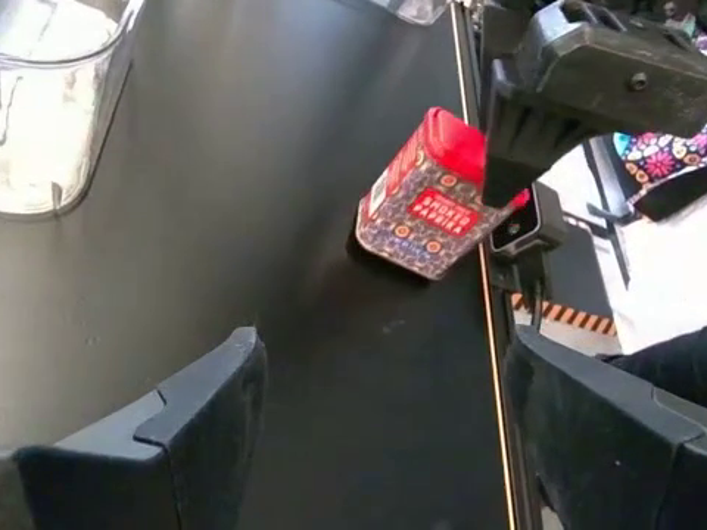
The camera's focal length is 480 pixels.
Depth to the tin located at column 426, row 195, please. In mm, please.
253mm

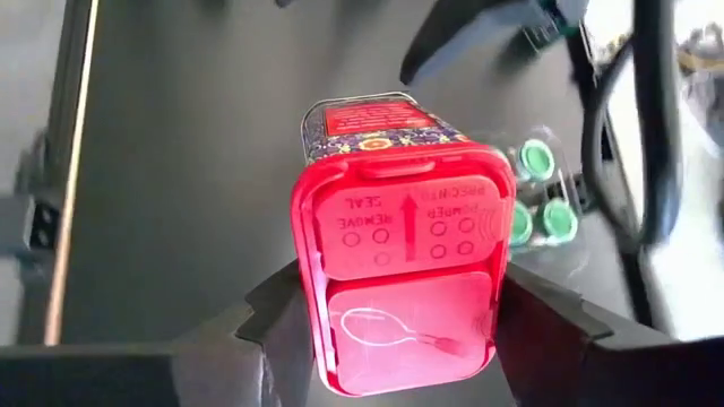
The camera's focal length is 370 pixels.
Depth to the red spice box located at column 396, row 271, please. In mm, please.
82mm

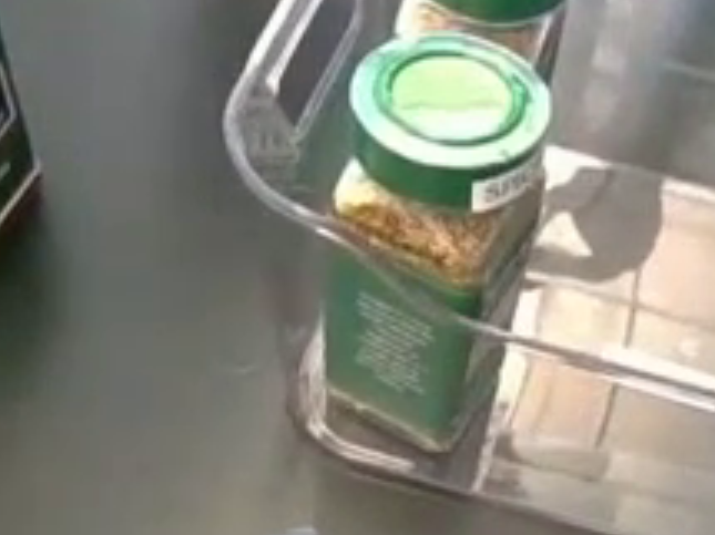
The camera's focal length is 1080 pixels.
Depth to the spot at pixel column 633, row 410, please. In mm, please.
253mm

